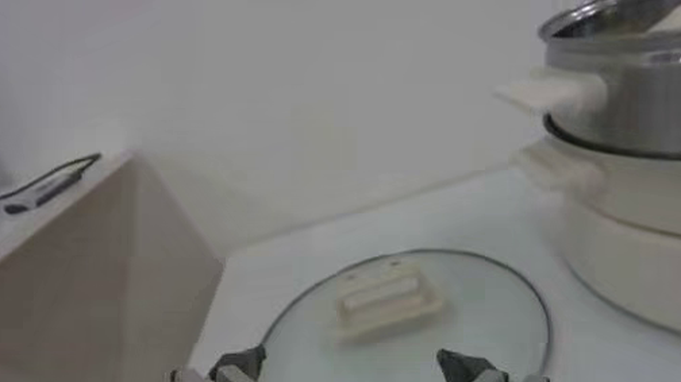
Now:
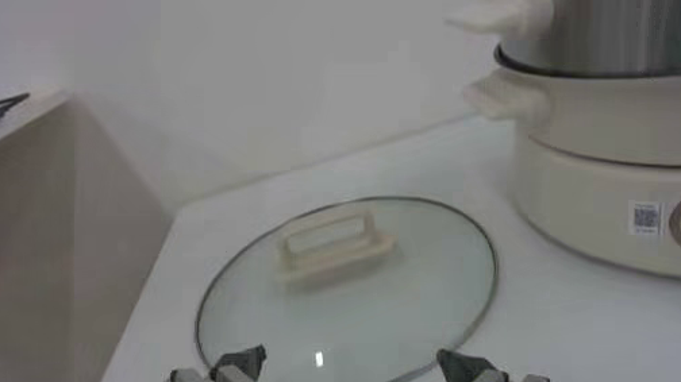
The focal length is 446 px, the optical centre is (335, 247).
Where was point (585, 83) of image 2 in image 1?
[641, 161]
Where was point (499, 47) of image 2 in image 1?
[548, 115]
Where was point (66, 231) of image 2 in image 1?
[124, 276]
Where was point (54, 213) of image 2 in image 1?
[114, 259]
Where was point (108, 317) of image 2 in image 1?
[159, 357]
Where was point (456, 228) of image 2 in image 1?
[506, 285]
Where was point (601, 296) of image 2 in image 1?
[663, 363]
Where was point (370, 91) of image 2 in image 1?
[415, 144]
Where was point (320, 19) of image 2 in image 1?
[368, 79]
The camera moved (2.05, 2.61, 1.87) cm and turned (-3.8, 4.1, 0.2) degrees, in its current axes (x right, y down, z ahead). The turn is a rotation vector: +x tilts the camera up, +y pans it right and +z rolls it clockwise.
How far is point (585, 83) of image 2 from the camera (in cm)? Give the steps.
Same point in image 1: (641, 161)
Lens distortion: small
Without the rotation = (641, 161) rotated by (3.8, -4.1, -0.2) degrees = (600, 133)
Disparity in y = 133 - 83 = 50 px
Pixels from centre = 133 - 247 = -114 px
Depth = (focal length * move down - pixels from centre * move ahead) / disparity = (446 * 2.61 - (-114) * 1.87) / 50 = (1164.06 - (-213.18)) / 50 = 1377.24 / 50 = 27.5 cm
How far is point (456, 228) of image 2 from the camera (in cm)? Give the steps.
Same point in image 1: (506, 285)
Lens distortion: small
Without the rotation = (506, 285) rotated by (3.8, -4.1, -0.2) degrees = (470, 254)
Disparity in y = 254 - 228 = 26 px
Pixels from centre = 254 - 247 = 7 px
Depth = (focal length * move down - pixels from centre * move ahead) / disparity = (446 * 2.61 - 7 * 1.87) / 26 = (1164.06 - 13.09) / 26 = 1150.97 / 26 = 44.3 cm
